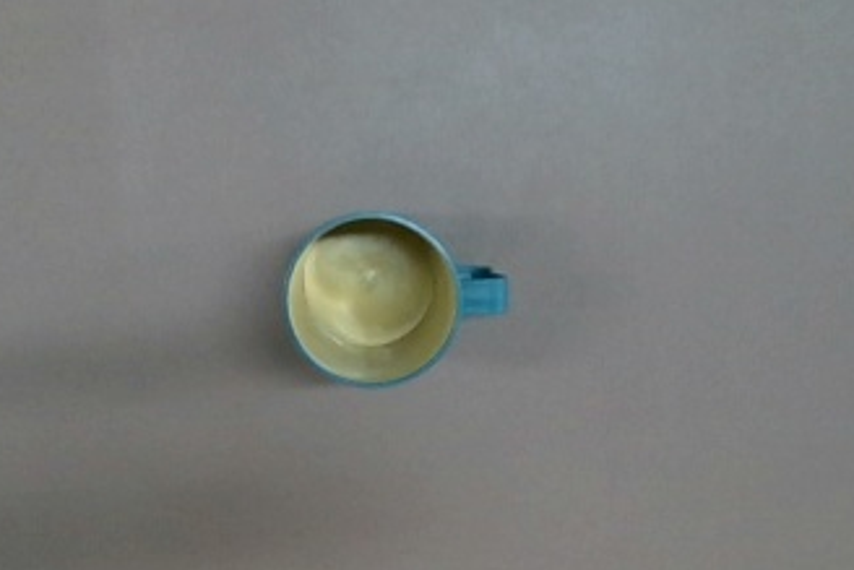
Tell me the width of the cup near <381, 300> in the real world.
roughly 9.5 cm

